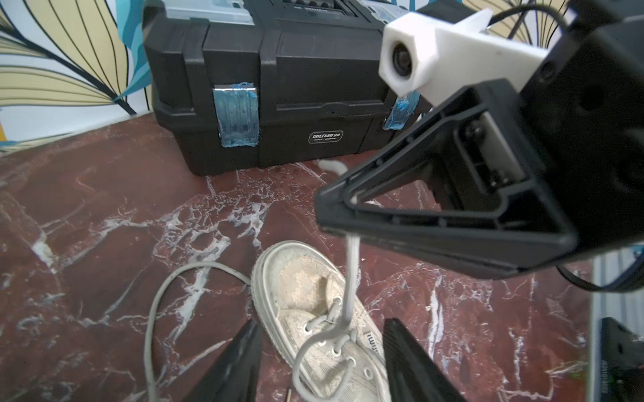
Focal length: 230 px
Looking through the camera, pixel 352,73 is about 29 centimeters away.
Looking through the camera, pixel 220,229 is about 30 centimeters away.
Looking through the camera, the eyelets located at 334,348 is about 20 centimeters away.
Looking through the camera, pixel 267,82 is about 25 centimeters away.
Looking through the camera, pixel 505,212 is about 7 centimeters away.
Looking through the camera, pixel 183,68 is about 21 centimeters away.
